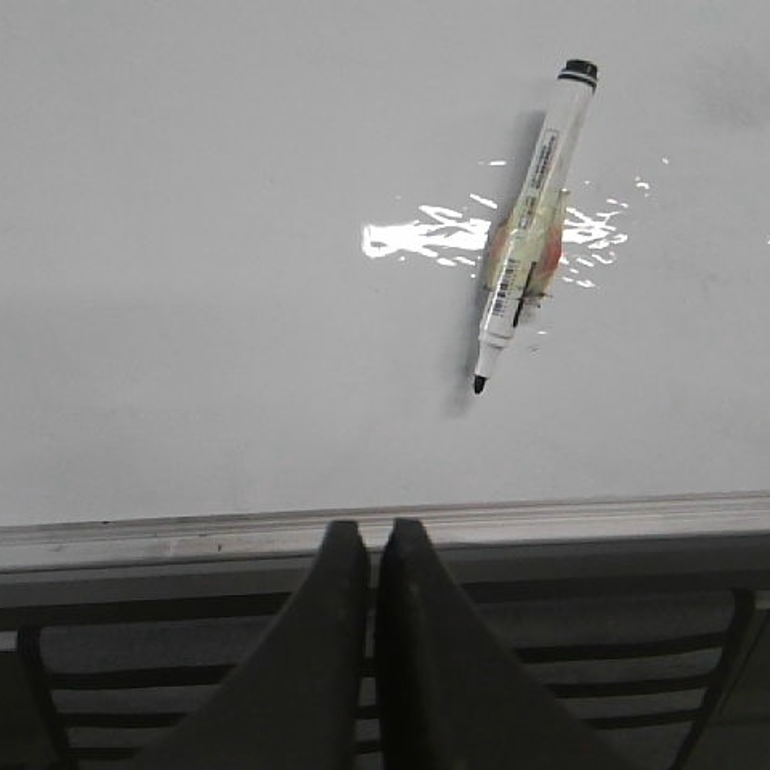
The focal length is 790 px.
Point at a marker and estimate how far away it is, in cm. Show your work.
Pixel: (523, 260)
Opposite edges: (473, 380), (596, 74)
Size in pixels = sqrt((596 - 473)^2 + (380 - 74)^2) = 330 px
True size: about 12.7 cm
Distance = focal length * true size / size in pixels = 790 * 12.7 / 330 = 30.4 cm
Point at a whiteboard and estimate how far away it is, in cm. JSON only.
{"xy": [174, 236], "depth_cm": 32.6}
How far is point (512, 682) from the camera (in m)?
0.074
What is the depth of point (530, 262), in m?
0.314
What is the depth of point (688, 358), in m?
0.348
